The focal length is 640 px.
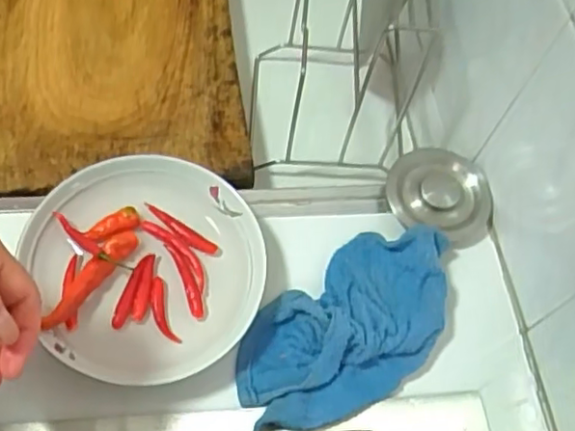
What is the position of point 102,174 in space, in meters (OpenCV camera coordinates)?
(-0.145, -0.033, 0.489)

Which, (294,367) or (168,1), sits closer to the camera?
(294,367)

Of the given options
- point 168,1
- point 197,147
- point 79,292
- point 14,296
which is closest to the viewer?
point 14,296

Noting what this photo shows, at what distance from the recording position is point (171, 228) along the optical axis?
1.599ft

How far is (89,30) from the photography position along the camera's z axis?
2.113ft

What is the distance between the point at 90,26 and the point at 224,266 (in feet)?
1.08

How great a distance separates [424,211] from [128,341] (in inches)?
10.07

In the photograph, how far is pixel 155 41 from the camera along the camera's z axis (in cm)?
67.3

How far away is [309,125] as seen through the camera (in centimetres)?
80.3

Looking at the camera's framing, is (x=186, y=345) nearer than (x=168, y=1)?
Yes

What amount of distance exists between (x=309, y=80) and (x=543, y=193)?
1.029ft

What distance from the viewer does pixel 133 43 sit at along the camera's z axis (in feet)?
2.18

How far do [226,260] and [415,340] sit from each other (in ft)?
0.48

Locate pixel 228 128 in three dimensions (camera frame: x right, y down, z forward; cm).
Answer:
(-5.8, -8.5, 61.8)

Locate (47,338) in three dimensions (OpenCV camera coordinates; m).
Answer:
(-0.163, 0.084, 0.421)

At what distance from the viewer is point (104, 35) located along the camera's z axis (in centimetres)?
64.7

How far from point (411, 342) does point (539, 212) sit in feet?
0.52

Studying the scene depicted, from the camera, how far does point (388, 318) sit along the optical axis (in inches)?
18.58

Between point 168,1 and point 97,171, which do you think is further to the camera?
point 168,1

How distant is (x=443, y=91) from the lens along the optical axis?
0.62 m

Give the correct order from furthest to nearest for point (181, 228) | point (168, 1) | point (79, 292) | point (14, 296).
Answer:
point (168, 1) → point (181, 228) → point (79, 292) → point (14, 296)

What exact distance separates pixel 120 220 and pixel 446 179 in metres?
0.26

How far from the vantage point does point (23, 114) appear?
1.952 ft
